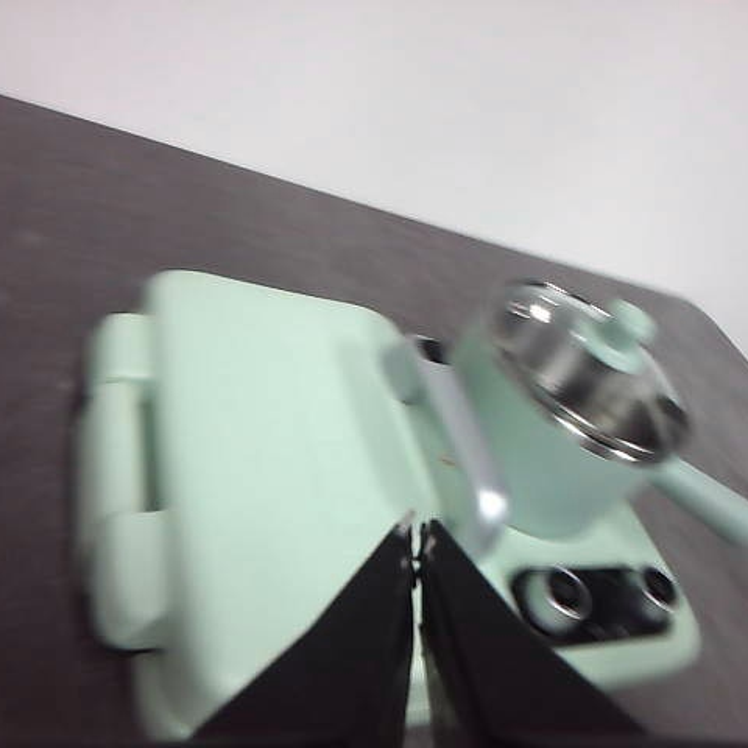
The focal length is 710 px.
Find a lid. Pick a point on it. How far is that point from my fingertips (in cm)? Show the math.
Where the fingertips would meet: at (422, 544), depth ~ 12.3 cm
Lid: at (580, 357), depth ~ 44.0 cm
Ahead = object depth - fingertip depth = 44.0 - 12.3 = 31.7 cm
Right of the fingertips ~ 10.1 cm
Down from the fingertips ~ -4.0 cm
Total distance = sqrt(ahead**2 + right**2 + down**2) = sqrt(31.7**2 + 10.1**2 + (-4.0)**2) = 33.5 cm
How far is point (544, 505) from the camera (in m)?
0.427
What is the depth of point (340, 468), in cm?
35.7
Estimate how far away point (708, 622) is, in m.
0.569
